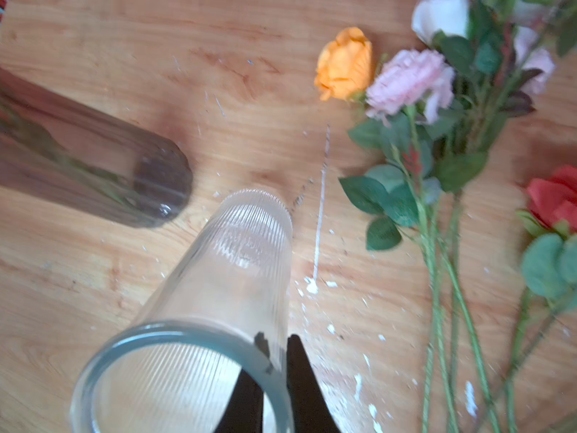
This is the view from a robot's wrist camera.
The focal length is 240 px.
How far does the camera sit from the surface at 24,51? (in inches)
Answer: I'd estimate 13 inches.
From this vantage point, how far off is the surface at 516,147? (in inches)
Answer: It's roughly 10 inches from the lens.
Of the two, the surface at 86,285 and the surface at 446,95, which one is farther back?
Answer: The farther one is the surface at 86,285.
